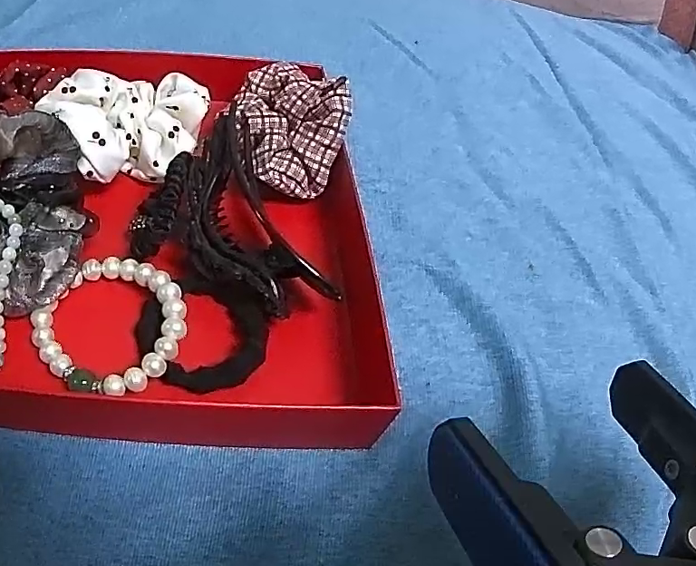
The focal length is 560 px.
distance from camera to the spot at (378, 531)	0.20m.
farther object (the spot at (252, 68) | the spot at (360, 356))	The spot at (252, 68).
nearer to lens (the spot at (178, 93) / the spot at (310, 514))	The spot at (310, 514).
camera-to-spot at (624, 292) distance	0.32m.
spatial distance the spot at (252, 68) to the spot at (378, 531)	0.25m.
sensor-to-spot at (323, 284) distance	0.24m.
